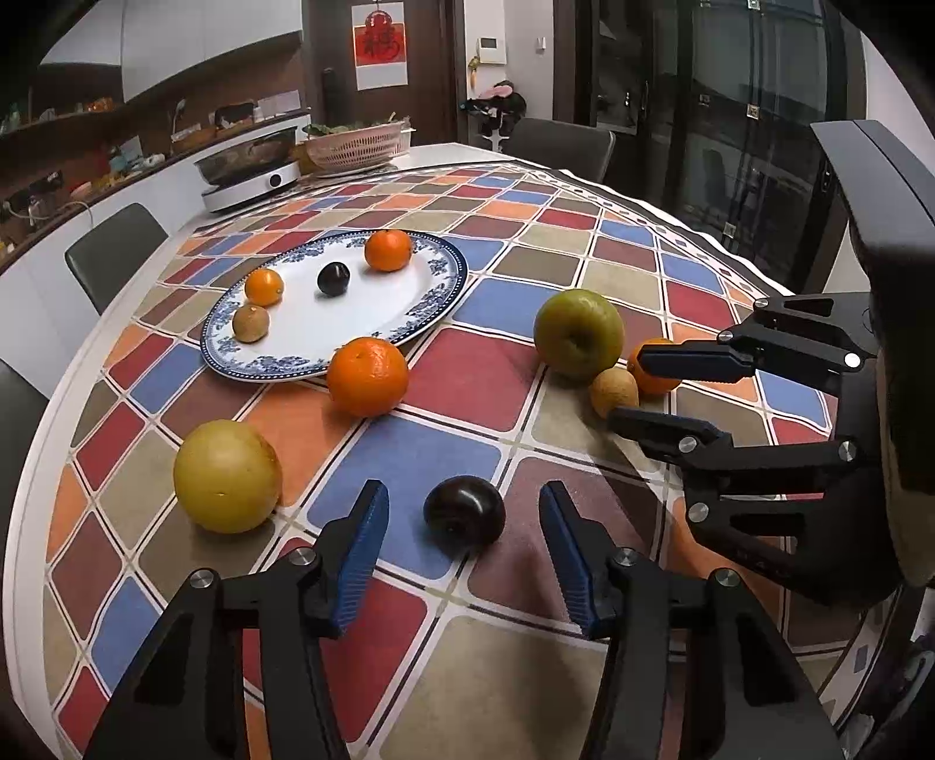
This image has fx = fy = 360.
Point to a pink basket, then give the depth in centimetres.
(357, 147), 59.5 cm

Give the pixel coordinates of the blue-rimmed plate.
(447, 287)

